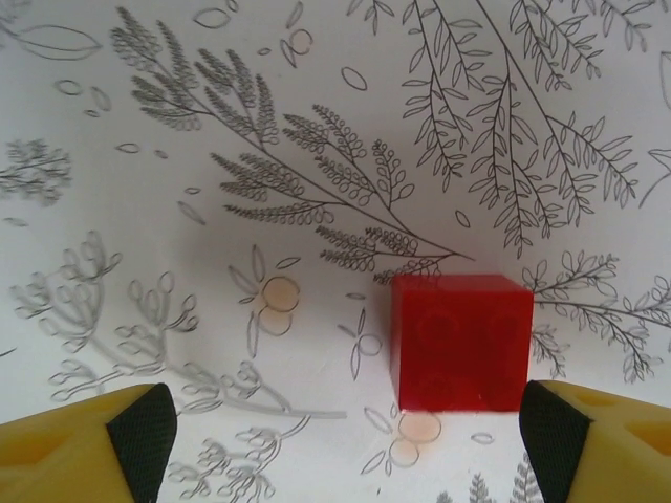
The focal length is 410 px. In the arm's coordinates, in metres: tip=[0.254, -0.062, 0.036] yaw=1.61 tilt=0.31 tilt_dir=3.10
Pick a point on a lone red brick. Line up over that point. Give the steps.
Lone red brick: pixel (461, 340)
Where the gripper would land: (343, 357)
Gap right in the image ≈ 0.028 m
Gap up in the image ≈ 0.012 m
Image right, in the arm's axes = (cos(yaw), sin(yaw)) = (cos(1.61), sin(1.61)) = (-0.039, 0.999)
Image up, in the arm's axes = (-sin(yaw), cos(yaw)) = (-0.999, -0.039)
Move = gap right × image right + gap up × image up = 0.028 × (-0.039, 0.999) + 0.012 × (-0.999, -0.039) = (-0.013, 0.028) m
Goal = tip + move = (0.254, -0.062) + (-0.013, 0.028) = (0.241, -0.034) m
Length of the move = √((-0.013)² + 0.028²) = 0.031 m
Lined up before the move (within 0.02 m)? 0.031 ≥ 0.02, so no
